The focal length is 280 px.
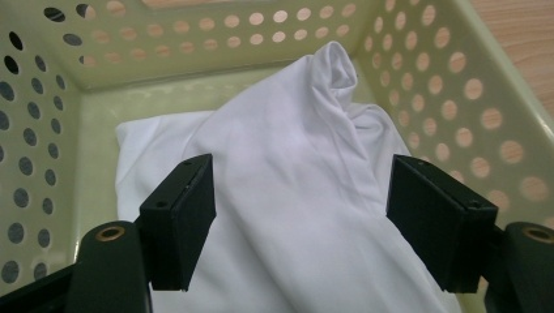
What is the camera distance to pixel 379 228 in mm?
129

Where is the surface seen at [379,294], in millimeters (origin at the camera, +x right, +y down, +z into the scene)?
(41, 55, 113)

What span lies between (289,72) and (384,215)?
0.090m

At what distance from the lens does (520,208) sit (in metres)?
0.108

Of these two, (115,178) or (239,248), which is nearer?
(239,248)

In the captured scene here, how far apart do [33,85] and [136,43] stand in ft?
0.186

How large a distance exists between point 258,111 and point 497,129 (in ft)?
0.349

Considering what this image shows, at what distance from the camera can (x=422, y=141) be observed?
155mm

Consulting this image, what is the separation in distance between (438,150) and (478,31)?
0.056 meters

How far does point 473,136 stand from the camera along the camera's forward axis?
123mm

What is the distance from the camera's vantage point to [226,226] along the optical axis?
135 millimetres

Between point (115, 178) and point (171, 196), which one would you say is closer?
point (171, 196)

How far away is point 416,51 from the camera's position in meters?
0.150

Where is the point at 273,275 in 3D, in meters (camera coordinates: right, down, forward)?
(-0.001, 0.051, 0.120)

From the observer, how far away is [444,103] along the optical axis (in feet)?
0.448

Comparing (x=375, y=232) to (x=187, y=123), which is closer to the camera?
(x=375, y=232)

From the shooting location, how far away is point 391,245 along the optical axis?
123 mm

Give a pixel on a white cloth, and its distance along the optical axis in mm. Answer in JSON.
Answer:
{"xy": [293, 196], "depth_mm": 139}
